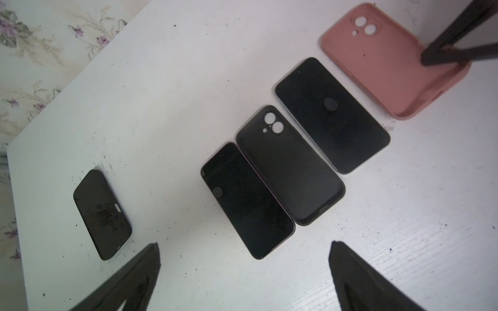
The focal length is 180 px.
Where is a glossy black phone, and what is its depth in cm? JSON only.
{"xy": [332, 115], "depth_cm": 23.0}
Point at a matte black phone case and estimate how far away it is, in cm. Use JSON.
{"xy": [291, 166], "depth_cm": 23.3}
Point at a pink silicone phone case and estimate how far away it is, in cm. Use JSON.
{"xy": [388, 61], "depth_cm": 22.3}
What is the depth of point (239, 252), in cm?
24.2
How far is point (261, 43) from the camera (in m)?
0.282
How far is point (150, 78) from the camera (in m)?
0.344
